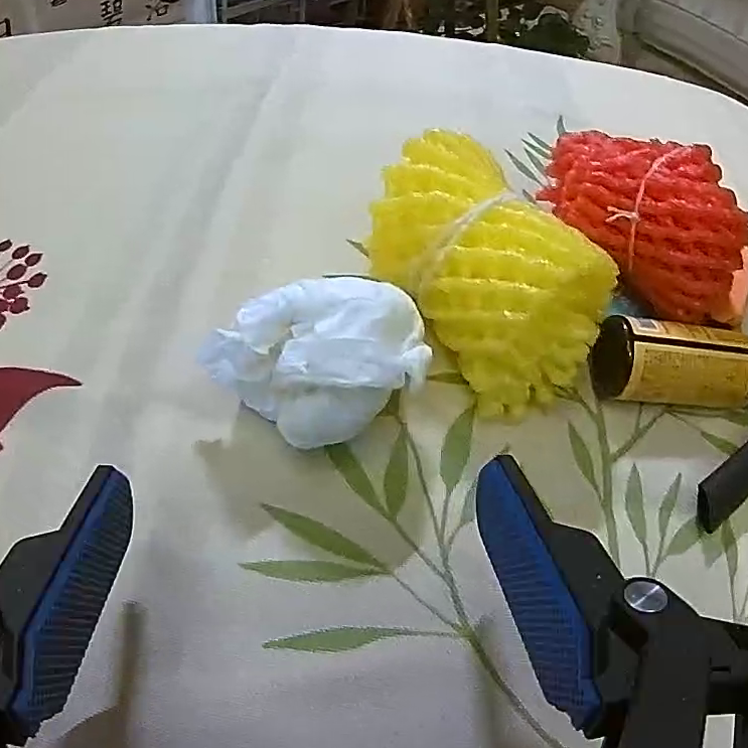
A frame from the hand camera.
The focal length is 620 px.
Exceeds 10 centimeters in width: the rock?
Not found.
